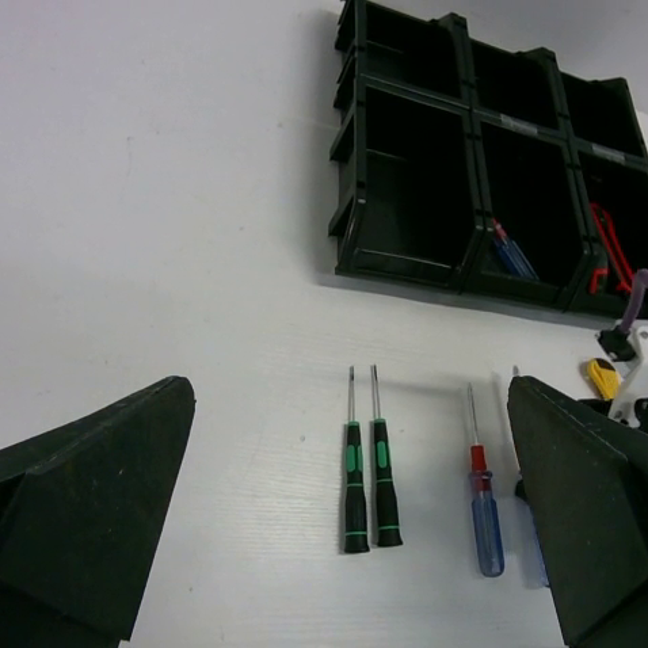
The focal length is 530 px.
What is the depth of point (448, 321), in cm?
50.1
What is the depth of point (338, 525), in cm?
39.2
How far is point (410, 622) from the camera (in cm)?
38.5
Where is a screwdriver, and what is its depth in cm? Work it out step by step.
Location: (385, 492)
Endpoints: (374, 365), (390, 546)
Span in the image = √((390 - 374)² + (546 - 365)²) = 182 px
Physical span ≈ 14.5 cm
Distance from the camera = focal length × physical span / span in the image = 530 × 14.5 / 182 = 42.2 cm
